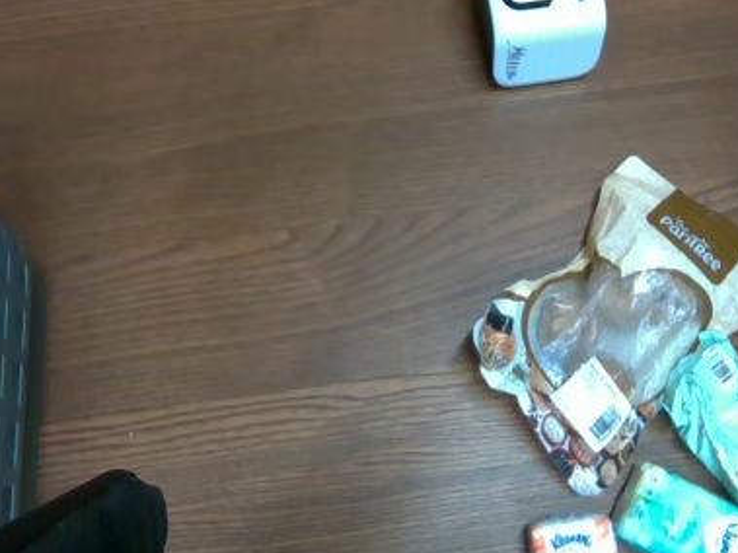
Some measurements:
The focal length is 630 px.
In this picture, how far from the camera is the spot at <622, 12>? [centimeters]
53.3
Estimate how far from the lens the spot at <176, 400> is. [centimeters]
45.3
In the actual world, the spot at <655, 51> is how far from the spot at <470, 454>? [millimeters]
373
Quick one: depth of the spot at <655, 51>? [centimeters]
51.7
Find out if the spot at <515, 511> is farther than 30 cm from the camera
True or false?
True
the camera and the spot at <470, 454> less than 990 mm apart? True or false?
True
